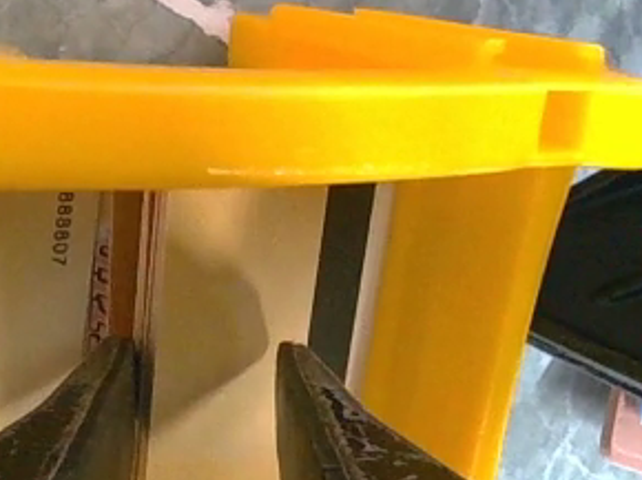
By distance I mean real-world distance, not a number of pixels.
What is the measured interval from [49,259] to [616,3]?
0.464 ft

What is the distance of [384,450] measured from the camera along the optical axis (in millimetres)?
102

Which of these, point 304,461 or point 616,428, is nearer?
point 304,461

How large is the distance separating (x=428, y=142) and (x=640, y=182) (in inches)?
4.01

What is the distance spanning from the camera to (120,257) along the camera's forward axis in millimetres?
147

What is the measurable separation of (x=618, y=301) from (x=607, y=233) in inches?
0.57

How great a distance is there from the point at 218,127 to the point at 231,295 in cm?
7.5

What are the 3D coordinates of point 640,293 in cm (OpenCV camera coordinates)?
(5.9, 1.0, 16.9)

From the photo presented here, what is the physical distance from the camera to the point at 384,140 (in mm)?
84

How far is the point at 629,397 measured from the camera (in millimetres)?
228

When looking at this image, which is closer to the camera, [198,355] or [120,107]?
[120,107]

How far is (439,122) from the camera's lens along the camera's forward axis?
8.7 centimetres

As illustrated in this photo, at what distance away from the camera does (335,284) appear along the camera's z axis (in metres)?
0.163

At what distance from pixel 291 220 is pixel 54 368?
49 mm

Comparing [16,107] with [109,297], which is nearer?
[16,107]

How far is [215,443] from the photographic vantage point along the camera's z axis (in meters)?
0.157

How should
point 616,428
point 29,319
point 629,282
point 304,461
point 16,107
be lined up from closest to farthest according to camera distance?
1. point 16,107
2. point 304,461
3. point 29,319
4. point 629,282
5. point 616,428

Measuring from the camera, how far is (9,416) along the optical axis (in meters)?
0.148

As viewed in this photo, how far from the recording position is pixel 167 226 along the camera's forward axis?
13.6 centimetres

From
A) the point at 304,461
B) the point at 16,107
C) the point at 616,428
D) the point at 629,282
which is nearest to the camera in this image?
the point at 16,107

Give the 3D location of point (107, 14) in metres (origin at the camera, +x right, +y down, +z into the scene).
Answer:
(-0.036, -0.038, 0.144)

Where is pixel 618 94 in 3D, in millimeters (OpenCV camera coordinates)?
(32, -16, 99)
